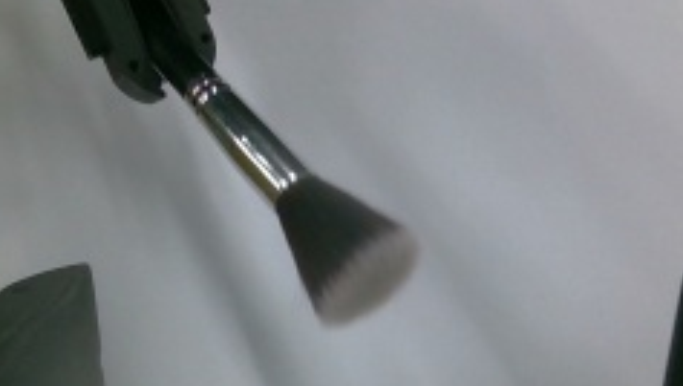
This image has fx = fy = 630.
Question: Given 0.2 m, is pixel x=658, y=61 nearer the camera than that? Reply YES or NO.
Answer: NO

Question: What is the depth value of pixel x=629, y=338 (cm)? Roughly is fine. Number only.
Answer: 20

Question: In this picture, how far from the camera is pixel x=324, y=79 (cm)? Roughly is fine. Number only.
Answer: 28

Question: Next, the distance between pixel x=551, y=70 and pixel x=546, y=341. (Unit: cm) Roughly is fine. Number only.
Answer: 12

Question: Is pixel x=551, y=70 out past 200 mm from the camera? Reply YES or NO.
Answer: YES

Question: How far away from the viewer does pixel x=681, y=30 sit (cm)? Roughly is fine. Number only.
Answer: 28

